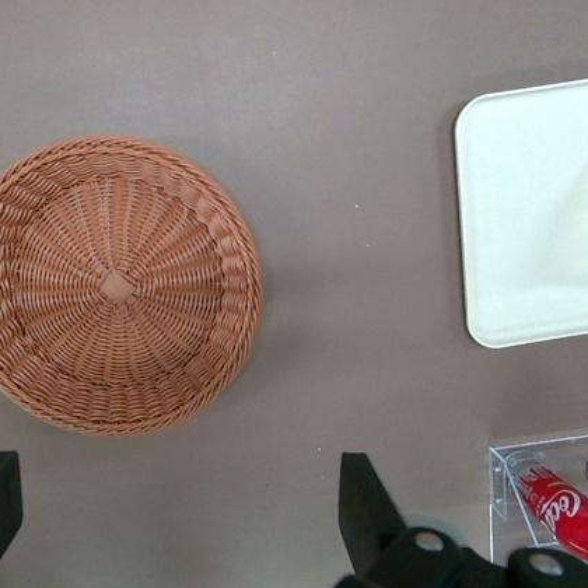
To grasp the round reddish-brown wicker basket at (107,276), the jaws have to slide left.
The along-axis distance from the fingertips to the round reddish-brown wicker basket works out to 399mm.
